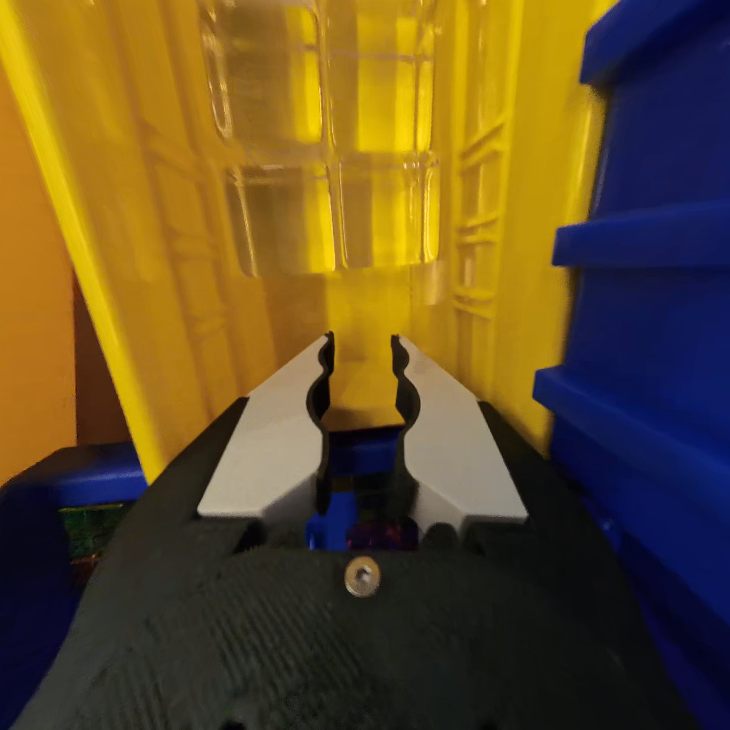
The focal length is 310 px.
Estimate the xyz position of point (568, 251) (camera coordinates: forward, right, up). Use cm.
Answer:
(6.5, 4.3, 2.4)

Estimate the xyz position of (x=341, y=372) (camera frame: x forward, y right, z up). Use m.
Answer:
(0.162, -0.012, -0.004)

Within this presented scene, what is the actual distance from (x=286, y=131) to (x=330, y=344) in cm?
8.8

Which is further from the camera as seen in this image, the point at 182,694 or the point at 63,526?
the point at 63,526

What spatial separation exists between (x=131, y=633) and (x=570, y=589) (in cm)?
6.9

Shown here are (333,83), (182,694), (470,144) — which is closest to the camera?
(182,694)

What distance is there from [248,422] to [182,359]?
0.080 ft

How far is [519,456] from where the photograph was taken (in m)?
0.076

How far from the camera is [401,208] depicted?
5.57 inches

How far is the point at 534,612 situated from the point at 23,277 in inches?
7.07

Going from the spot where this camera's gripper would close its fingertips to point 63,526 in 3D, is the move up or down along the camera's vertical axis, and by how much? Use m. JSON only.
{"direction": "down", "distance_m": 0.084}

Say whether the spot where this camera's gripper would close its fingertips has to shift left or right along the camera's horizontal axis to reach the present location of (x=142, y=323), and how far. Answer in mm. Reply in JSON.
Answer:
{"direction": "left", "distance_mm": 50}

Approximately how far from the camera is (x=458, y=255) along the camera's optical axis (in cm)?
11.3

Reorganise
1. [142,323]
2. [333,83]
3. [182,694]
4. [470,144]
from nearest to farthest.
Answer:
[182,694] → [142,323] → [470,144] → [333,83]

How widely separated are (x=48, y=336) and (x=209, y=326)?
0.093m

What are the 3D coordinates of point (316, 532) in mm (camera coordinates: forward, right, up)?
(206, -33, -112)

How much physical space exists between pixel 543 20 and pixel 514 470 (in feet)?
0.329

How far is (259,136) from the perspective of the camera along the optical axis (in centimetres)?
12.4

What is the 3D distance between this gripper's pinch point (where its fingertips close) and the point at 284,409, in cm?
7.3

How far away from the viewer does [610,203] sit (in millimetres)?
61

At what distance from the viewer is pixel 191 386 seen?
0.280 ft

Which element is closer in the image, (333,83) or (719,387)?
(719,387)

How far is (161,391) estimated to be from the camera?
73 mm

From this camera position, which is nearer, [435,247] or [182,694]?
[182,694]

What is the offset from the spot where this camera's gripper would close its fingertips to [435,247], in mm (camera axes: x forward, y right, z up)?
(-22, 30, 36)

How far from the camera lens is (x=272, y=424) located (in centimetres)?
8.4

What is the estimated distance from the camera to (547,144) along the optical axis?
0.227 feet
